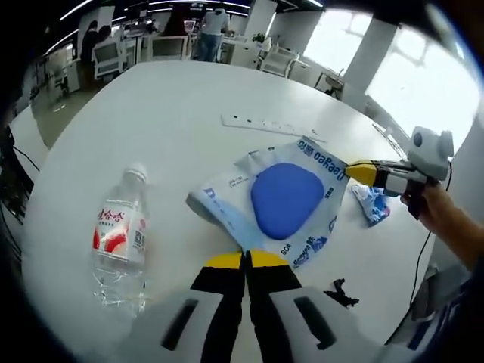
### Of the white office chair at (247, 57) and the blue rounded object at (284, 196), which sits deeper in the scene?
the white office chair

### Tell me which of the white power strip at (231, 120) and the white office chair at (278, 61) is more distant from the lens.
the white office chair

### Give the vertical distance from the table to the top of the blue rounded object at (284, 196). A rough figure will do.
roughly 7 cm

